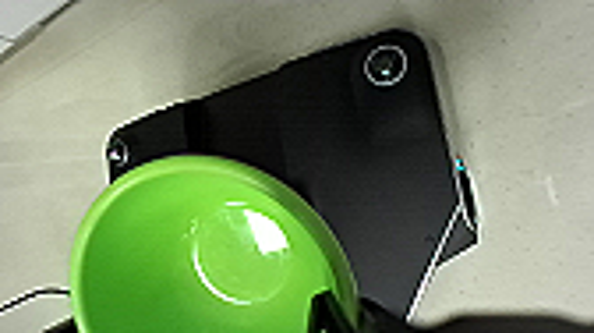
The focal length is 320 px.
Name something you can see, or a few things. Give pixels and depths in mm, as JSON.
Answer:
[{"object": "floor", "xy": [535, 168], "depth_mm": 602}]

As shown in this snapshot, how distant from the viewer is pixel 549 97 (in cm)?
58.5

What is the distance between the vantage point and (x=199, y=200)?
0.17 metres

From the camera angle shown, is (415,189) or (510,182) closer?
(415,189)

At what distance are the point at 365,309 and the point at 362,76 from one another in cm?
35.7

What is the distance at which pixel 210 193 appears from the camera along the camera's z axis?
0.543 feet

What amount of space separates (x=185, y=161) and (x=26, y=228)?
5.465 feet

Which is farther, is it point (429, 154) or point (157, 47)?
point (157, 47)

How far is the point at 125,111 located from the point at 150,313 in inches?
40.30

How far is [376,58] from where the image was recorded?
42.2 cm

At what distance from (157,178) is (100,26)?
1.15m

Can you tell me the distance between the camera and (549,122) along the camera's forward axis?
0.59 metres

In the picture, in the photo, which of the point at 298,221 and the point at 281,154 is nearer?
the point at 298,221

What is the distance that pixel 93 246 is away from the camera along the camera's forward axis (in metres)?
0.15

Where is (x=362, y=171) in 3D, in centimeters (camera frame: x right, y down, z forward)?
(9.0, 0.7, 43.7)

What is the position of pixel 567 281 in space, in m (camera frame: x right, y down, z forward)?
(0.509, 0.216, 0.599)

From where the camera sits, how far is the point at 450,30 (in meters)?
0.63

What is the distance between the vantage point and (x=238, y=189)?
0.16m
